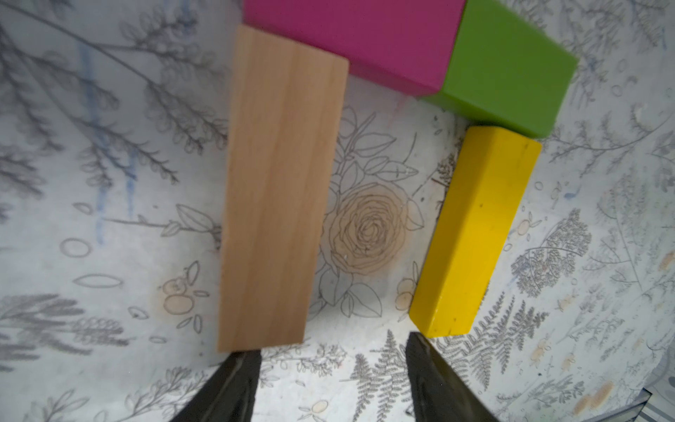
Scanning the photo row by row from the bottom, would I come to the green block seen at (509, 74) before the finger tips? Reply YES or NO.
NO.
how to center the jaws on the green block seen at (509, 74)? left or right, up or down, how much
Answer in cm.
I'd say 6.2 centimetres right and 9.1 centimetres up.
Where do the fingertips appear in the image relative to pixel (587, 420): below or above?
In the image, the fingertips are above pixel (587, 420).
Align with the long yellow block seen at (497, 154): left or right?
Right, that's it.
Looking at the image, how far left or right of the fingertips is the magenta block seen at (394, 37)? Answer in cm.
Close to 1.7 centimetres right.
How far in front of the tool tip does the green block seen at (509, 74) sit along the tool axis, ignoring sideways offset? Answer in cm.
I'd say 3.4 centimetres.
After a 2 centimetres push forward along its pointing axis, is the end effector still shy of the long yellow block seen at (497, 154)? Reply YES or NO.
YES
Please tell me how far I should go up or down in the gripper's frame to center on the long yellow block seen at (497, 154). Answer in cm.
Move the gripper 6.5 centimetres up.
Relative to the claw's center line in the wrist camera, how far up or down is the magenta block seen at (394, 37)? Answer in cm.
Nudge it 9.9 centimetres up.
